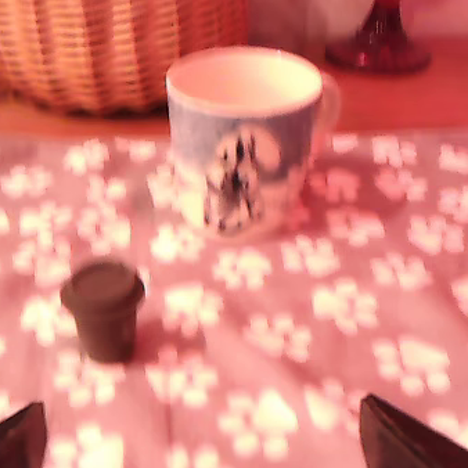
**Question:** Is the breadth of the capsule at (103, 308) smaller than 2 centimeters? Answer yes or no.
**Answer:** no

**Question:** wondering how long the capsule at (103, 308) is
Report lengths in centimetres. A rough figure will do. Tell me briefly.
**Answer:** Around 5 centimeters long.

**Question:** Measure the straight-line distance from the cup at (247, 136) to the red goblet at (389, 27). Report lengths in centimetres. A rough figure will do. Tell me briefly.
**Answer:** Roughly 32 centimeters in a straight line.

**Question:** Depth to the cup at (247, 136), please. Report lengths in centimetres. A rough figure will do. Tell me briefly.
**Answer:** Estimated at 31 centimeters.

